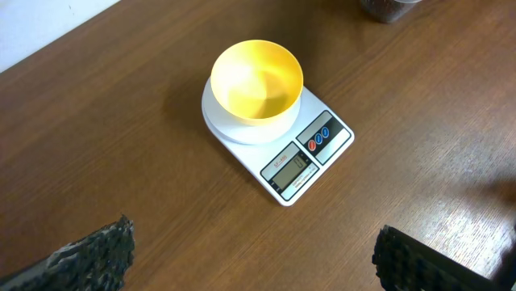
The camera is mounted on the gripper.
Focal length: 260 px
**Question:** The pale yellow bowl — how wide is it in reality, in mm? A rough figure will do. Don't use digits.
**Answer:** One hundred sixteen millimetres

